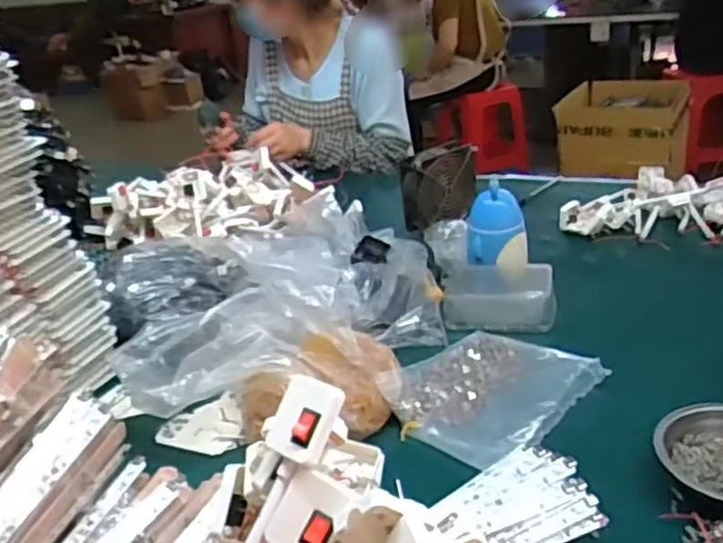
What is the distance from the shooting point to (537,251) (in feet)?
3.789

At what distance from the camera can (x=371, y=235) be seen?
1.108 meters

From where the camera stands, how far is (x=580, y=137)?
2.284 metres

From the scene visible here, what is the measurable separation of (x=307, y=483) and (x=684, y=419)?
0.399 metres

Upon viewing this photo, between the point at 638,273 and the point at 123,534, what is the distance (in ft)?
2.552

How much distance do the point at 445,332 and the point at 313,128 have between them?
767 mm

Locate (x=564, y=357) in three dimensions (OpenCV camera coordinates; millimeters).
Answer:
(225, 95, 784)

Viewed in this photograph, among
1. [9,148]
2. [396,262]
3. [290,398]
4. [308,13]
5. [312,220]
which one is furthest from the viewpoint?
[308,13]

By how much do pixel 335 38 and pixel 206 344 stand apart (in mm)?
892

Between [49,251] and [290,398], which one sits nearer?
[290,398]

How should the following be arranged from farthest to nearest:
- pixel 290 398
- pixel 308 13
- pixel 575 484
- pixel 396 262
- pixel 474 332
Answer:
1. pixel 308 13
2. pixel 396 262
3. pixel 474 332
4. pixel 575 484
5. pixel 290 398

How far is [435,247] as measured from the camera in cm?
102.6

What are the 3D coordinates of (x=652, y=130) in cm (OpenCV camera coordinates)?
(85.1, -41.1, 207.0)

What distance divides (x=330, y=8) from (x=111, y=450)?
105.6 centimetres

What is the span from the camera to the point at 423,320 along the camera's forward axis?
35.18 inches

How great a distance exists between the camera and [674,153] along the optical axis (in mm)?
2144

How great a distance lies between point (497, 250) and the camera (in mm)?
937

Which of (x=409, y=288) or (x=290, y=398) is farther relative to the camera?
(x=409, y=288)

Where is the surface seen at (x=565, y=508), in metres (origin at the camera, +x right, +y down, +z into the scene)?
(0.153, 0.178, 0.530)

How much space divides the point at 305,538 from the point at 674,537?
1.118 feet

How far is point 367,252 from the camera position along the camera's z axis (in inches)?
41.52

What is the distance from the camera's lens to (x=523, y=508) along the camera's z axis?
1.757 ft
